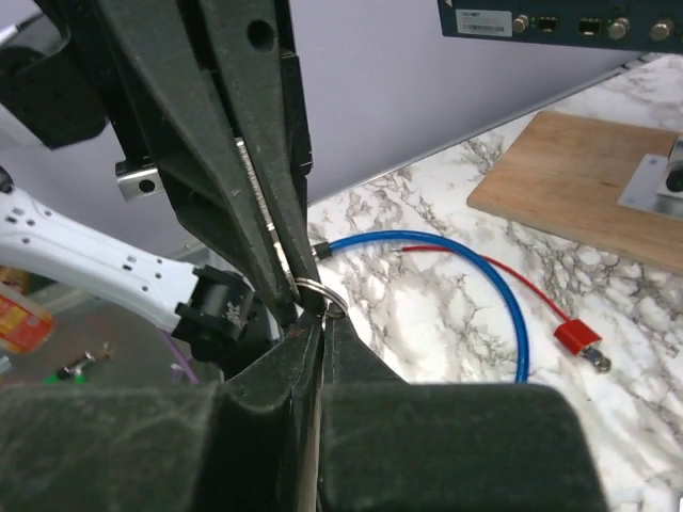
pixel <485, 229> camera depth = 0.564 metres
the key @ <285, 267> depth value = 0.116 metres
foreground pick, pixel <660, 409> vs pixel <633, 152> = pixel <660, 409>
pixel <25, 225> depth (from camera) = 0.373 metres
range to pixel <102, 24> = 0.122 metres
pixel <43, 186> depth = 0.603 metres
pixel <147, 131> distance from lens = 0.141 metres
